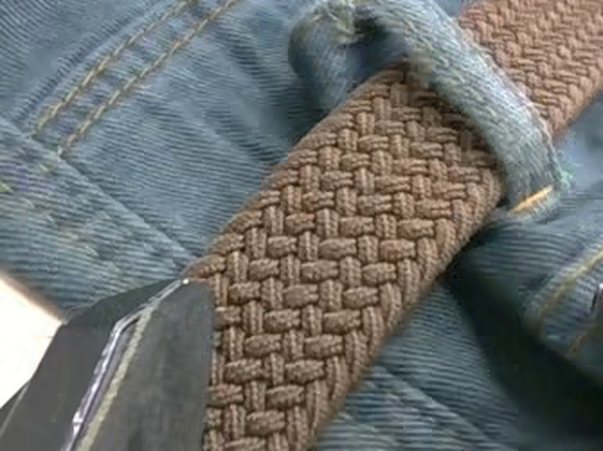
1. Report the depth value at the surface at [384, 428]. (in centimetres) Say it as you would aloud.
ten centimetres
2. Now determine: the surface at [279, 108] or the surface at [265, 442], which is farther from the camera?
the surface at [279, 108]
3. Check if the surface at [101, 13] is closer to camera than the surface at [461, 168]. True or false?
false
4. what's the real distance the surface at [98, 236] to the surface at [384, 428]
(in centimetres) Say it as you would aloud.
five centimetres
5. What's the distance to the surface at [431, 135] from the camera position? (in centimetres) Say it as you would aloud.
eleven centimetres
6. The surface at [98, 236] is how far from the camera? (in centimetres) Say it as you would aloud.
twelve centimetres
